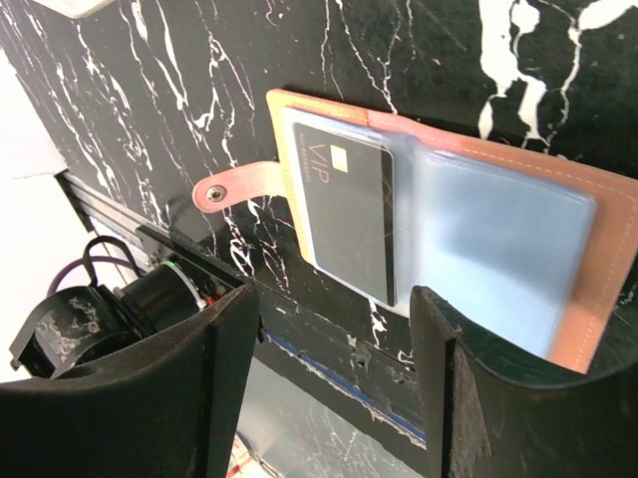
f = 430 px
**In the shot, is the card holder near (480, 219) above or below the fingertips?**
In the shot, the card holder near (480, 219) is above the fingertips.

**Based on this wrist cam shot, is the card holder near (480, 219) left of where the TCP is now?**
no

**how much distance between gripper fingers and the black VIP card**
That's about 0.060m.

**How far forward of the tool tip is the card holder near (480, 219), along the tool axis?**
About 0.021m, forward only.

